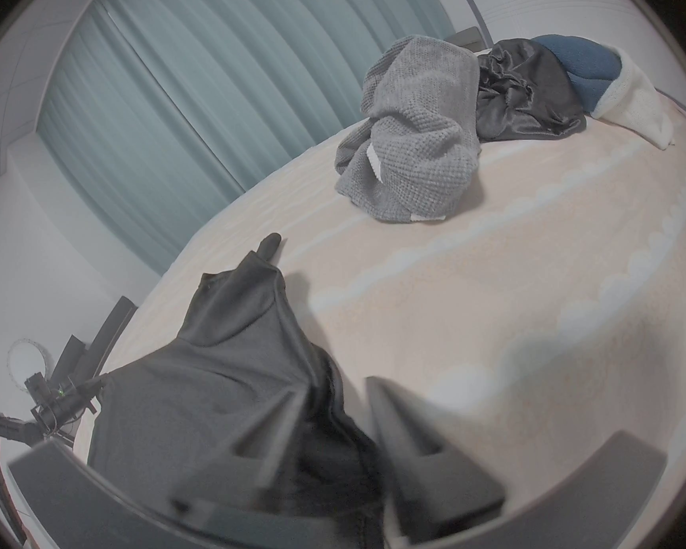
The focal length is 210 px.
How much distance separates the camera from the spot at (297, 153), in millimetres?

Approx. 1173 mm

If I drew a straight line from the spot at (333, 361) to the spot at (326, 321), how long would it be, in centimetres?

Approx. 2.5 cm

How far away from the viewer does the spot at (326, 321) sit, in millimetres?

Approx. 122 mm

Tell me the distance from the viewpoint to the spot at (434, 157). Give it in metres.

Approx. 0.111 m

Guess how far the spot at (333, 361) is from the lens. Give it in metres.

Approx. 0.110 m

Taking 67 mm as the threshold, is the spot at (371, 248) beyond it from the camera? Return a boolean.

True

